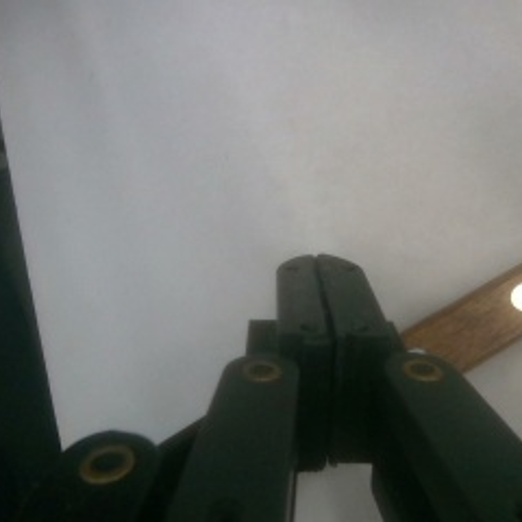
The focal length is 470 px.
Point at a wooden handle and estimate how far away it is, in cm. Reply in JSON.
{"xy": [470, 331], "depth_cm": 10.2}
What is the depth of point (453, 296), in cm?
11.5
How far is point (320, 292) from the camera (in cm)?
8.9
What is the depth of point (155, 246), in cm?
13.5
